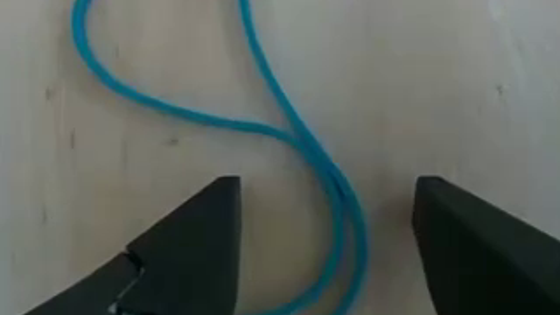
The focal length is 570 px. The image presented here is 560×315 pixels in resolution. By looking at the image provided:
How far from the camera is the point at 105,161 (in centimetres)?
11.7

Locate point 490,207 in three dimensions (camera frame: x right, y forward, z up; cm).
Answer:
(3.4, 9.3, -0.8)

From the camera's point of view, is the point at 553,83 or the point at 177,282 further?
the point at 553,83

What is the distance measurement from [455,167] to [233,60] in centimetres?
4.9

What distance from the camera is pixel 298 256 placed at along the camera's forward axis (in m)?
0.113

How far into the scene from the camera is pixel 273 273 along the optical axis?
4.44 inches

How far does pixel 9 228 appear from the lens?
4.64 inches

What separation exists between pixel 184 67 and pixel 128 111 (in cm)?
1.5

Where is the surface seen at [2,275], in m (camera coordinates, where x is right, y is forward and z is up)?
(-0.056, 0.118, -0.024)

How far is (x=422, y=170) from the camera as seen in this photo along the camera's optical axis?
0.111 meters

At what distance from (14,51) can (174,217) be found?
6.2cm

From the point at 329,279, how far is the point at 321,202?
1.5 centimetres

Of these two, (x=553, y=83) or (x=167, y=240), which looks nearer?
(x=167, y=240)

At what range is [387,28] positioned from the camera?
0.113 meters

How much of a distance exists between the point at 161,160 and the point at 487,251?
2.56 inches

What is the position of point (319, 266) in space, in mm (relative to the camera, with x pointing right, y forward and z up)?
(8, 112, -21)

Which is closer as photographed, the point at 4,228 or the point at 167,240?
the point at 167,240

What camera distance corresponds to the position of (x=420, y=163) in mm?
111

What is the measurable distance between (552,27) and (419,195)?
0.142 feet

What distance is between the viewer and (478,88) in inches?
4.36

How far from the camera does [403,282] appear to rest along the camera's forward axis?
0.363 ft
